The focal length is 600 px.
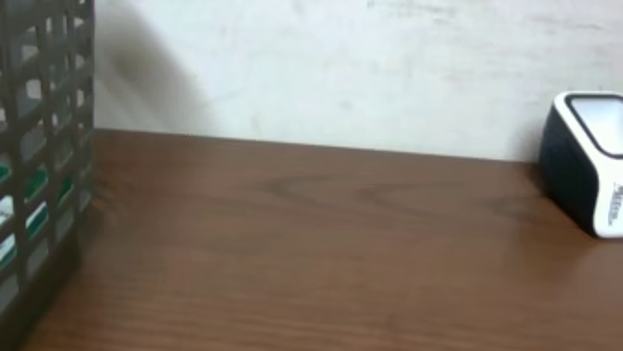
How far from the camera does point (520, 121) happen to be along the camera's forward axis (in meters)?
0.611

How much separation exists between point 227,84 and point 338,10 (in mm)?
130

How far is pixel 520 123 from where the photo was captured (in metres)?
0.611

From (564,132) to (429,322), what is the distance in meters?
0.240

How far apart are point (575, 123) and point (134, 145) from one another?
15.95 inches

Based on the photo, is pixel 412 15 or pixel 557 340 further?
pixel 412 15

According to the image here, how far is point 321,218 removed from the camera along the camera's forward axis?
0.492 meters

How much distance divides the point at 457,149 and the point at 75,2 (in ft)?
1.333

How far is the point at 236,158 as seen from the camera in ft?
1.915

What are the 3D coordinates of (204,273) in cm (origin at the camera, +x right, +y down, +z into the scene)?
(-7.3, 6.8, 41.3)

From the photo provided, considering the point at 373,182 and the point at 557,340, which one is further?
the point at 373,182

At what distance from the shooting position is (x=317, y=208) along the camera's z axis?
50.7 centimetres

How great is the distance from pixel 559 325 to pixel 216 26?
0.400 metres

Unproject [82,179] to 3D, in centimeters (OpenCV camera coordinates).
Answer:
(-15.2, 0.3, 40.4)

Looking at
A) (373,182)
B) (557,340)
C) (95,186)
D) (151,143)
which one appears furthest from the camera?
(151,143)

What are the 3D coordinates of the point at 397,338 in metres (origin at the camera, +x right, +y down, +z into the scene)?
(0.054, 0.101, 0.365)

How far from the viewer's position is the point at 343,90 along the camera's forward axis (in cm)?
60.6

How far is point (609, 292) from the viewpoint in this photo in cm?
42.5

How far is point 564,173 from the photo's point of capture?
530 millimetres

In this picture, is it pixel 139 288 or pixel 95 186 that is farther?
pixel 95 186

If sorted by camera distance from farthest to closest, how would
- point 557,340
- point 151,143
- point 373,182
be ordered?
1. point 151,143
2. point 373,182
3. point 557,340

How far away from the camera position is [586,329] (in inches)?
15.17

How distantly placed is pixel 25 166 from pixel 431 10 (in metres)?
0.399
